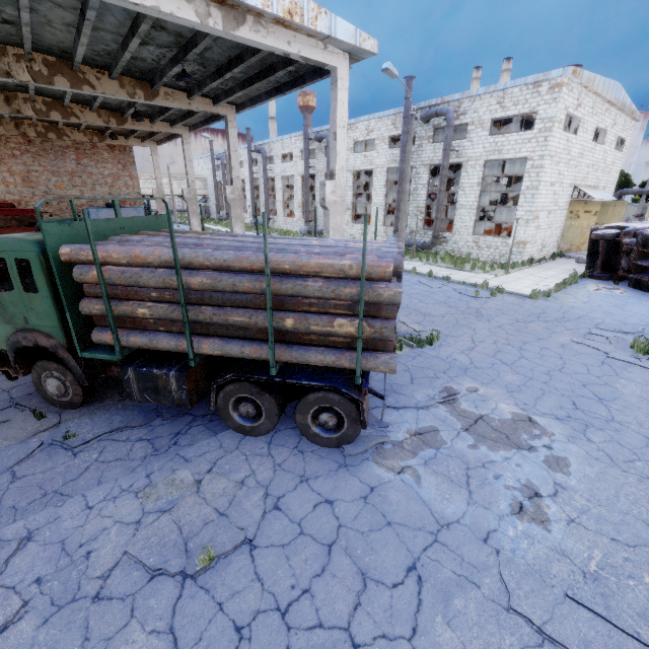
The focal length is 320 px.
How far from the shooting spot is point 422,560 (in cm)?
429

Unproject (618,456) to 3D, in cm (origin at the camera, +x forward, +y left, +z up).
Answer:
(603, -546, -246)

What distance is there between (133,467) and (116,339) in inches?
90.0

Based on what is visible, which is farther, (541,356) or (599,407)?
(541,356)

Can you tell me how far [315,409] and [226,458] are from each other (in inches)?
72.5

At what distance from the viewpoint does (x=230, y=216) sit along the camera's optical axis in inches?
590

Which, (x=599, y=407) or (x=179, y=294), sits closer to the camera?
(x=179, y=294)

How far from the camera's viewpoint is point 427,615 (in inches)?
147

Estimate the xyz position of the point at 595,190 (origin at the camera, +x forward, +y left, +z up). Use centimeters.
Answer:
(2638, -2205, 1092)

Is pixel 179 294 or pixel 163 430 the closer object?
pixel 179 294

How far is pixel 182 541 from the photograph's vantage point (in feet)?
14.8

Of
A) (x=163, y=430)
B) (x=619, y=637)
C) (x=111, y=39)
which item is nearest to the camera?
(x=619, y=637)

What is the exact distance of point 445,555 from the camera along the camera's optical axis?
4.35 metres

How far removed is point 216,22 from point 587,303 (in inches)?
676

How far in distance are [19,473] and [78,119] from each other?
54.5 feet

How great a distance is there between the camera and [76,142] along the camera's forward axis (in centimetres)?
2097

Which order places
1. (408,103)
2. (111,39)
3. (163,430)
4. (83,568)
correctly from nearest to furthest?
(83,568) < (163,430) < (111,39) < (408,103)

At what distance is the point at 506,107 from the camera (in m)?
21.3

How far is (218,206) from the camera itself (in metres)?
57.8

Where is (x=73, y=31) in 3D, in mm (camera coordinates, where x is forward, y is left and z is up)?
(8555, 6617, 7713)

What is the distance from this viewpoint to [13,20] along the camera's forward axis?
26.8 ft

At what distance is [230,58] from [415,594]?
12900mm

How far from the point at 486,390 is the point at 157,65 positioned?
1374 centimetres
